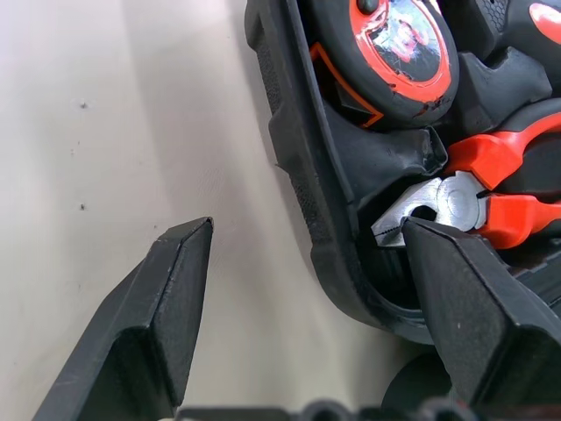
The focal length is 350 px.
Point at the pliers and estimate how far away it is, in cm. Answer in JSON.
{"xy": [458, 201], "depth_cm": 10.7}
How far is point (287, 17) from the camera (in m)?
0.09
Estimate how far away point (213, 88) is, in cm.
11.9
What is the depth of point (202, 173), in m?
0.11
